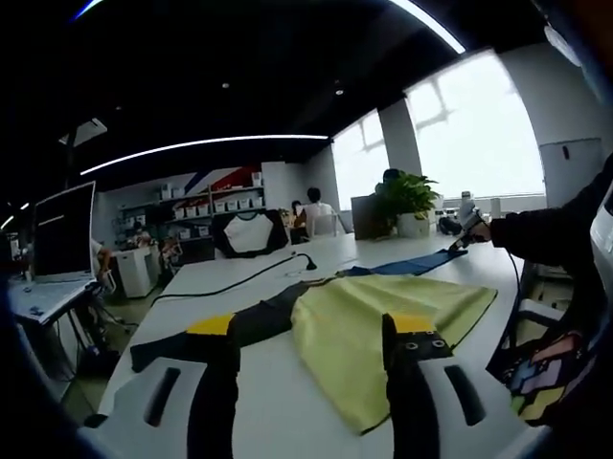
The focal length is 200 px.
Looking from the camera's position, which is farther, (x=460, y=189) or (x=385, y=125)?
(x=385, y=125)

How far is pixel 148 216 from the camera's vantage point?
9.275ft

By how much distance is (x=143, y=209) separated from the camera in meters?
3.892

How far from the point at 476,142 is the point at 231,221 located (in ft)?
8.787

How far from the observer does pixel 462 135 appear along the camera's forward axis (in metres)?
1.796

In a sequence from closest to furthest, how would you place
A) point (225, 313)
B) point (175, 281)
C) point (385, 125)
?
point (225, 313), point (175, 281), point (385, 125)

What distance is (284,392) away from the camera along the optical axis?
17.2 cm

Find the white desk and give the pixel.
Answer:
(287, 406)

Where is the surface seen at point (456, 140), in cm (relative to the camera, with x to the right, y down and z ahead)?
(180.2, -110.2, 189.5)

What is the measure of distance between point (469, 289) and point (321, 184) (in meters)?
5.125

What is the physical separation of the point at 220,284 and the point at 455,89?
304.0cm

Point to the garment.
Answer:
(345,330)

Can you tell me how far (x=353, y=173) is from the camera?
158.19 inches

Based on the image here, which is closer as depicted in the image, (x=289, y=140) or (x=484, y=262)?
(x=484, y=262)

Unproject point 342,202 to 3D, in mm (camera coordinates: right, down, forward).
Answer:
(652, -570, 4534)

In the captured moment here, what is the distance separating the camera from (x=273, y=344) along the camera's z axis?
0.908 ft

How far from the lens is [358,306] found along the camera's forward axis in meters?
0.355

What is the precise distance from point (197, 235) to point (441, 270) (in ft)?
17.175

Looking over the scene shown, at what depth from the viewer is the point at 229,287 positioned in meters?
0.540
